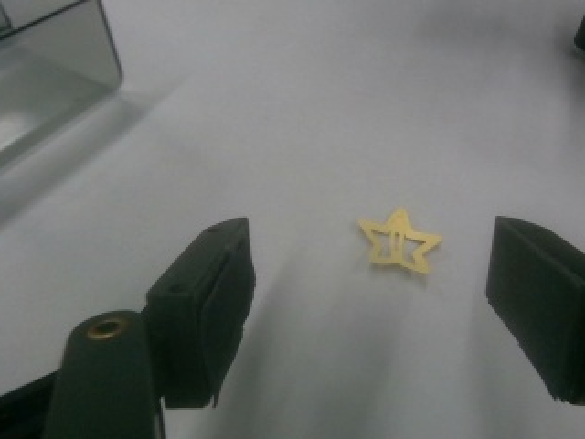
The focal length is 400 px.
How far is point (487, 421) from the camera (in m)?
0.119
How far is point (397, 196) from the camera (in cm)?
16.3
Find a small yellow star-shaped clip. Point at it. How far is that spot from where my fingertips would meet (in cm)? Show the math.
Where the fingertips would meet: pixel (366, 246), depth ≈ 11.4 cm
Small yellow star-shaped clip: pixel (399, 231), depth ≈ 15.2 cm
Forward = object depth − fingertip depth = 15.2 − 11.4 = 3.8 cm
Right of the fingertips ≈ 1.6 cm
Down from the fingertips ≈ -0.3 cm
Total distance = √(forward² + right² + down²) = √(3.8² + 1.6² + (-0.3)²) = 4.1 cm
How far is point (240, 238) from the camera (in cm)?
9.0
